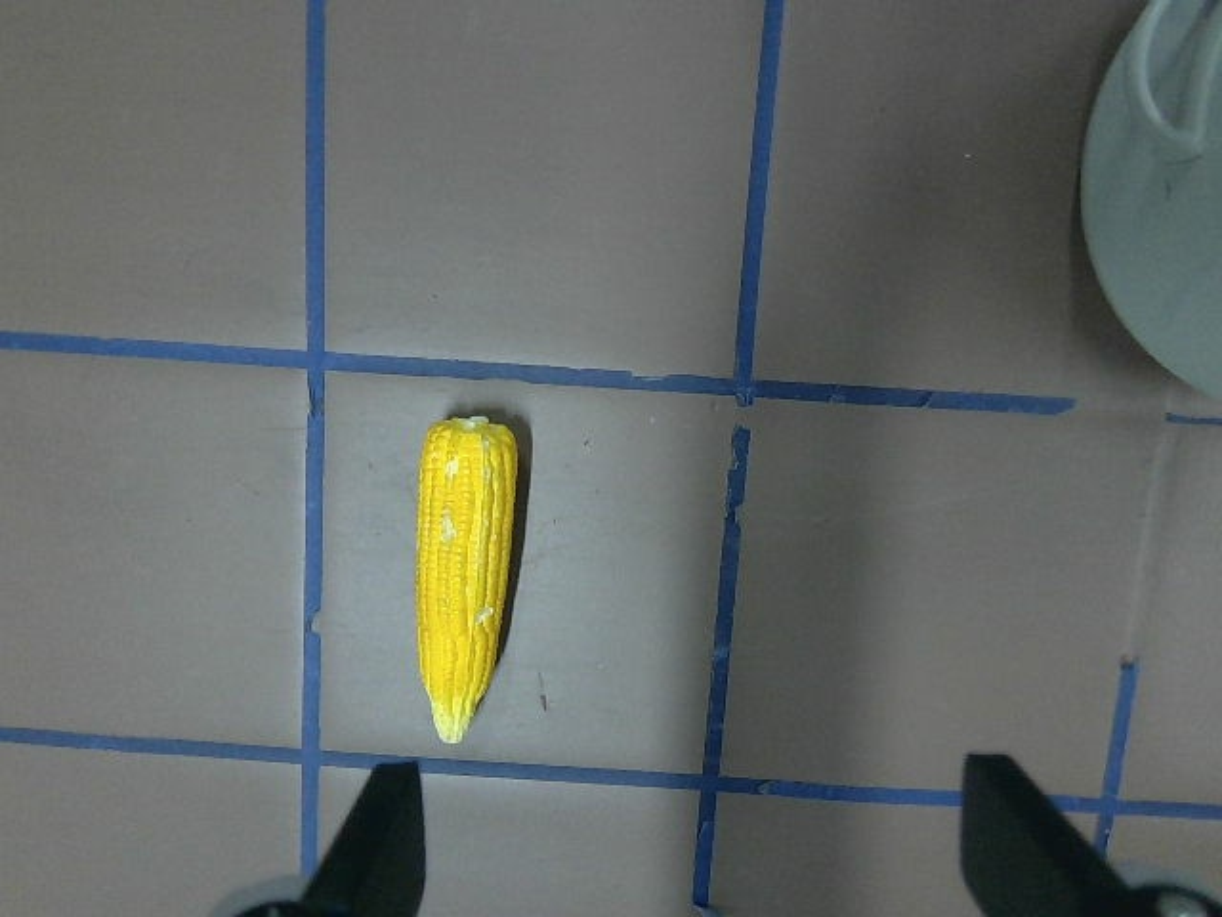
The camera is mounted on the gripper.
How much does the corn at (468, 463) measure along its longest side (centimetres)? 17.8
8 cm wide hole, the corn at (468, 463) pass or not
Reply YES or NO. YES
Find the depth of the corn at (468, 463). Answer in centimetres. 43.8
